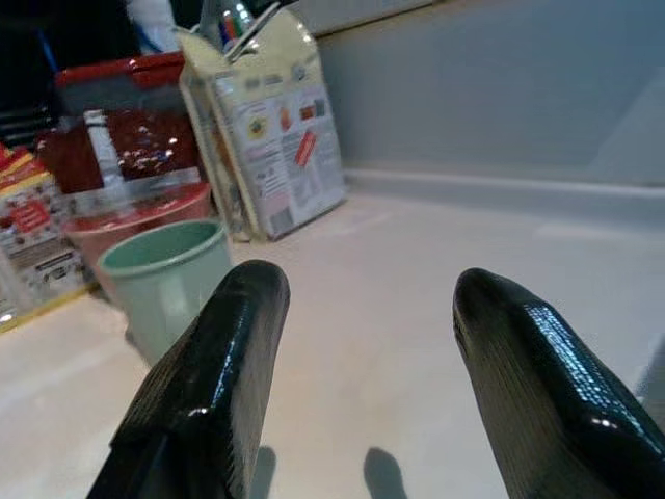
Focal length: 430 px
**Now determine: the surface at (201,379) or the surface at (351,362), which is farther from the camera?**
surface at (351,362)

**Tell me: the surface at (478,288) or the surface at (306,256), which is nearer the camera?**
surface at (478,288)

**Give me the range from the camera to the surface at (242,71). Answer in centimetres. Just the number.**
41.1

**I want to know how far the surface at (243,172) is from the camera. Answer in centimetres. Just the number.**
43.4

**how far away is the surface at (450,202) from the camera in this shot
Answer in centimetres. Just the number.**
45.8

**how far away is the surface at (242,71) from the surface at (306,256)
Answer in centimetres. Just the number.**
19.1

